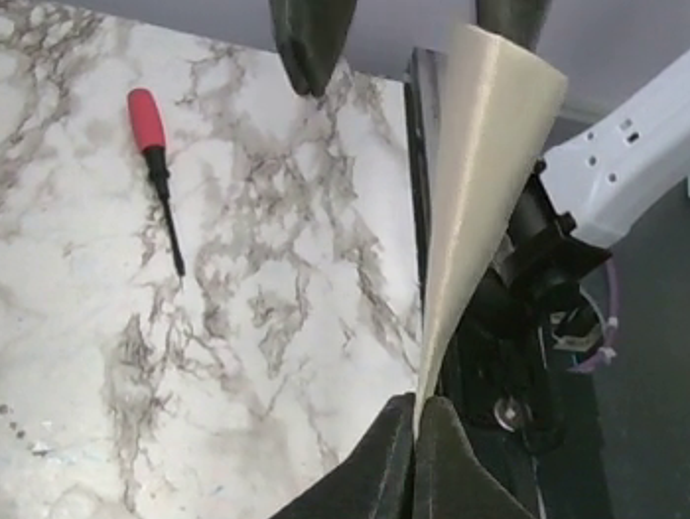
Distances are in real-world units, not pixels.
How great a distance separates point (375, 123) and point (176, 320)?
27.9 cm

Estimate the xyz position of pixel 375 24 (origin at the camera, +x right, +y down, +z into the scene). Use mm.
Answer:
(31, -225, 766)

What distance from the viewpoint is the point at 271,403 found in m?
0.533

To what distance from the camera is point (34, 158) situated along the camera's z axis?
0.604 meters

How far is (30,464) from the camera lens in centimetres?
47.3

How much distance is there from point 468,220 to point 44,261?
49.4cm

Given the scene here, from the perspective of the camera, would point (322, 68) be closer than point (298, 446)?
Yes

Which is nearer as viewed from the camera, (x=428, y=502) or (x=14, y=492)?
(x=428, y=502)

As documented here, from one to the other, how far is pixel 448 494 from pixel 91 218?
532mm

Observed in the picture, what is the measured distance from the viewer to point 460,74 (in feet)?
0.402

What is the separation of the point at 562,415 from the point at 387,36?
0.411m

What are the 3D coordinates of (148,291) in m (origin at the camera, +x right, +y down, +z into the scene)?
(-0.135, 0.023, 0.562)

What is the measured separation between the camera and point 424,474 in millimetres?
100

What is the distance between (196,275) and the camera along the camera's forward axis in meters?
0.579

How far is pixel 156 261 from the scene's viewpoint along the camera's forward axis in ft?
1.896

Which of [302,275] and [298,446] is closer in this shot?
[298,446]

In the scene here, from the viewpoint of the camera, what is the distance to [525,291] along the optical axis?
0.526 meters

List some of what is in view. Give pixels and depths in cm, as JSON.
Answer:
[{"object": "letter", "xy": [480, 168], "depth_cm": 11.3}]
